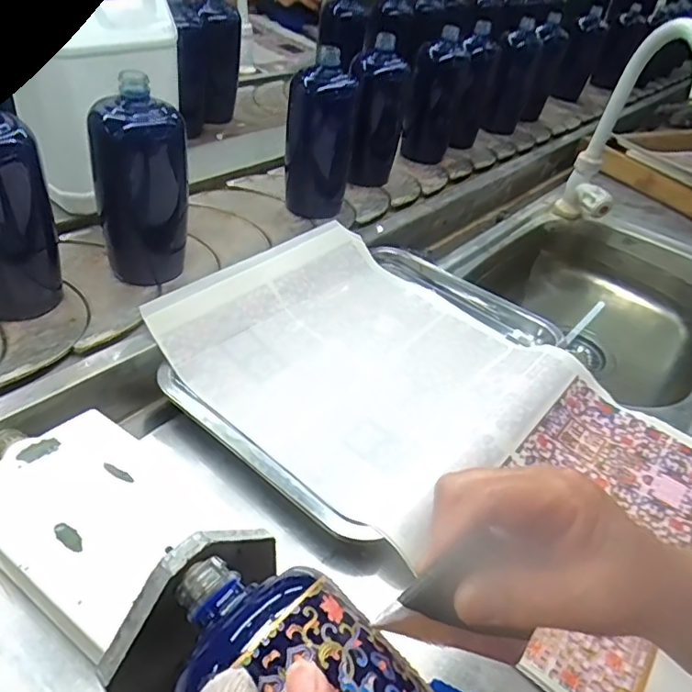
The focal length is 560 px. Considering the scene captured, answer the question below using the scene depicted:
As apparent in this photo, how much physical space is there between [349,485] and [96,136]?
0.368 m

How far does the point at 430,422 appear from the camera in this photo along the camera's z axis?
0.478 m

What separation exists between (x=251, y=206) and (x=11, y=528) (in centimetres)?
49.3

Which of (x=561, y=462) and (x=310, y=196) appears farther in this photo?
(x=310, y=196)

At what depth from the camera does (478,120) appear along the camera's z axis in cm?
106.0

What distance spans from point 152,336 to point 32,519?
0.189 meters

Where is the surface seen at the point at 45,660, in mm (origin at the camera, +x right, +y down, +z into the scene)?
(-173, 181, 323)

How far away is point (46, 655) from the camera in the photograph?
325 mm

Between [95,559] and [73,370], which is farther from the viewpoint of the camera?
[73,370]

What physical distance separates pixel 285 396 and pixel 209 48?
627 mm

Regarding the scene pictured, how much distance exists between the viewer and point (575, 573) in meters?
0.221

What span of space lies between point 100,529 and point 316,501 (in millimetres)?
140

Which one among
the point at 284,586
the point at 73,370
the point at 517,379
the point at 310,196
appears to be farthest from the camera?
the point at 310,196

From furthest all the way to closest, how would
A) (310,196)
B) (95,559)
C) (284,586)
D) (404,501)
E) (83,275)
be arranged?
(310,196), (83,275), (404,501), (95,559), (284,586)

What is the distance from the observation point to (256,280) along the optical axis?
57.6cm

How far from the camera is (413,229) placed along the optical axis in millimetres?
739

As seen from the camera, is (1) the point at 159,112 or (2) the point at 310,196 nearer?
(1) the point at 159,112

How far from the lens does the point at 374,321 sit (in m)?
0.592

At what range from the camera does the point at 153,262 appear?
569 mm

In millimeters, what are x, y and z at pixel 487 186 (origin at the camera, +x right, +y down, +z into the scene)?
(224, -252, 887)

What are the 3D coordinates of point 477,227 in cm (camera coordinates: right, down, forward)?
(21.3, -19.2, 90.6)

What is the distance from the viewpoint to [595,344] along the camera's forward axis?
74.5cm

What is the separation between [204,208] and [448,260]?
31.4 centimetres
